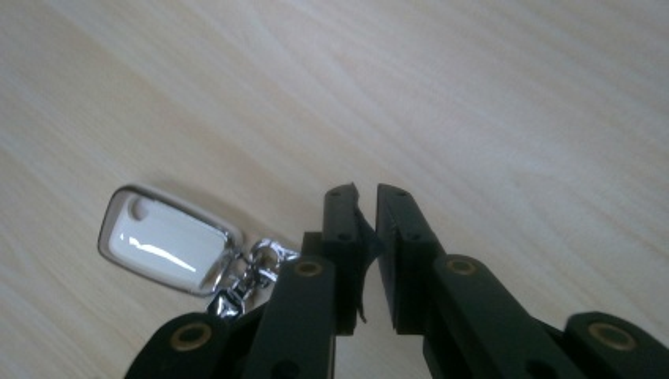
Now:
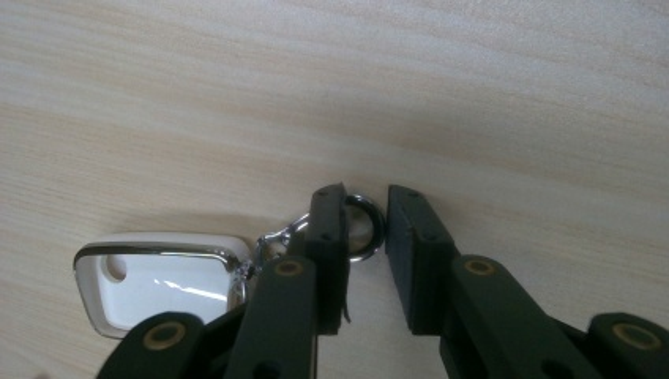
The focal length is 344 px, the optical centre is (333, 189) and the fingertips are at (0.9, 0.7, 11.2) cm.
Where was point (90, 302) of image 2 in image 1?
[106, 228]
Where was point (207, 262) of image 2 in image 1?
[208, 235]
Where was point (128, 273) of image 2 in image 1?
[147, 217]
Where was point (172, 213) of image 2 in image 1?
[198, 189]
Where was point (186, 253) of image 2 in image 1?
[201, 222]
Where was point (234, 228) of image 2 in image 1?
[237, 220]
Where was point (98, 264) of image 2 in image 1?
[127, 201]
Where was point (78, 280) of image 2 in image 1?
[108, 208]
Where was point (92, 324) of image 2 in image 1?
[98, 244]
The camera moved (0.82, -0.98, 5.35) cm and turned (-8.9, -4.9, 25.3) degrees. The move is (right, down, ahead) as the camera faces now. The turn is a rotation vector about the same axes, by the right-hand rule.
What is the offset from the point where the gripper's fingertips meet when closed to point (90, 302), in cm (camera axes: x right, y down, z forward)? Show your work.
In image 1: (106, 228)
Lens distortion: small
With the camera's turn undone = (106, 228) rotated by (8.9, 4.9, -25.3) degrees = (174, 256)
Disparity in x = 174 − 90 = 84 px
Pixels from centre = 174 − 333 = -159 px
Depth = (focal length × move right − pixels from centre × move ahead) / disparity = (344 × 0.82 − (-159) × 5.35) / 84 = (282.08 − (-850.65)) / 84 = 1132.73 / 84 = 13.5 cm
Right of the camera ≈ -9.7 cm
Down from the camera ≈ 4.5 cm
Offset = (right, down, depth) − fingertips = (-9.7, 4.5, 13.5) − (0.9, 0.7, 11.2) = (-10.6, 3.8, 2.3) cm
Between the fingers? no
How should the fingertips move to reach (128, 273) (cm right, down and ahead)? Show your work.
In image 1: (147, 217)
Lens distortion: small
With the camera's turn undone = (147, 217) rotated by (8.9, 4.9, -25.3) degrees = (202, 232)
Disparity in x = 202 − 128 = 74 px
Pixels from centre = 202 − 333 = -131 px
Depth = (focal length × move right − pixels from centre × move ahead) / disparity = (344 × 0.82 − (-131) × 5.35) / 74 = (282.08 − (-700.85)) / 74 = 982.93 / 74 = 13.3 cm
Right of the camera = (x − centre x) × depth / focal length = (128 − 333) × 13.3 / 344 = -7.9 cm
Down from the camera = (y − centre y) × depth / focal length = (273 − 189) × 13.3 / 344 = 3.2 cm
Offset = (right, down, depth) − fingertips = (-7.9, 3.2, 13.3) − (0.9, 0.7, 11.2) = (-8.8, 2.5, 2.1) cm
Between the fingers? no
